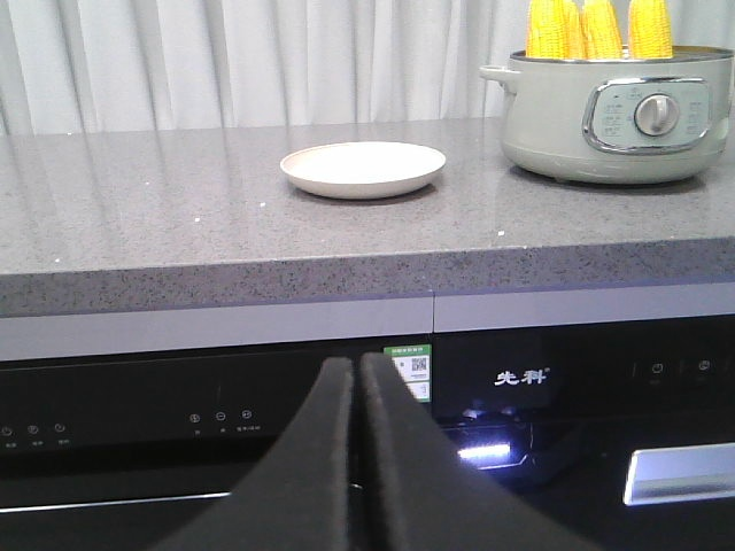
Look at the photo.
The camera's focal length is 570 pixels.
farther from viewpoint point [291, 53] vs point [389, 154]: point [291, 53]
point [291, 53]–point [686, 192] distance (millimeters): 698
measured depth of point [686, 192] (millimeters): 606
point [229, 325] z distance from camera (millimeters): 512
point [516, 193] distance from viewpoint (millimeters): 624
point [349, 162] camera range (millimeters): 738
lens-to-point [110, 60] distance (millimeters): 1007
